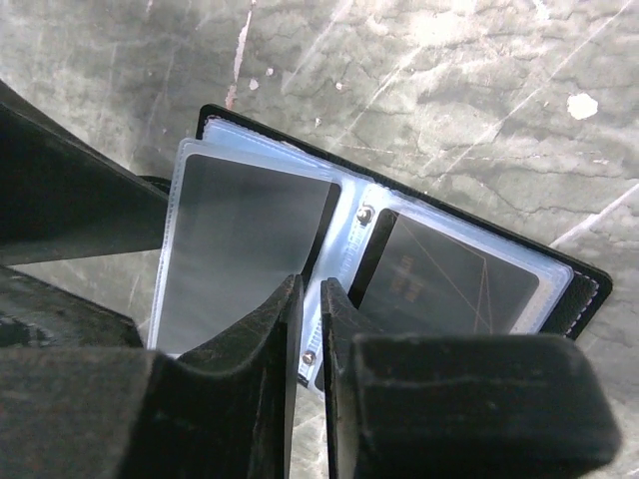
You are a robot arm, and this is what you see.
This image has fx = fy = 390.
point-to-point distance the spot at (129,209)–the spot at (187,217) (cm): 1.9
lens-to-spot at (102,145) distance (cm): 19.5
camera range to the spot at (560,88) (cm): 11.3
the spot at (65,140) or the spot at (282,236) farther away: spot at (282,236)
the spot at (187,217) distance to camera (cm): 14.2
